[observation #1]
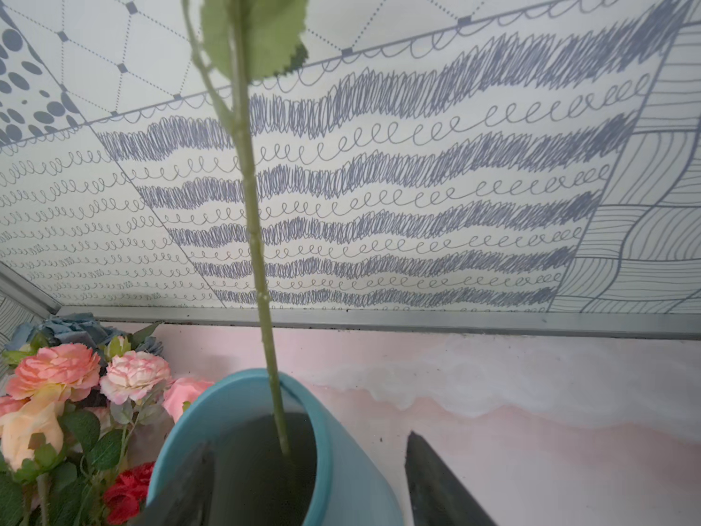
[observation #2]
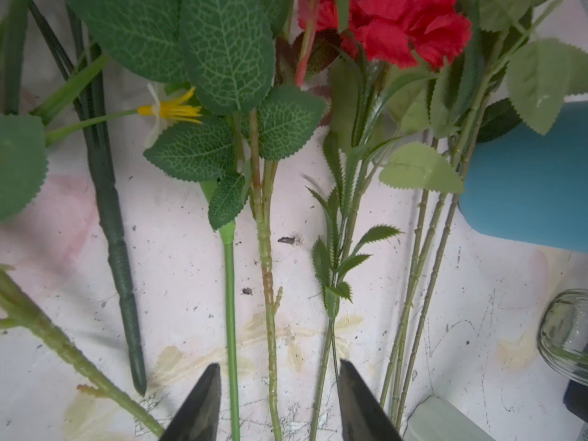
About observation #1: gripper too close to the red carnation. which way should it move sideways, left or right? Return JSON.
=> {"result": "right"}
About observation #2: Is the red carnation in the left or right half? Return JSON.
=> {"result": "right"}
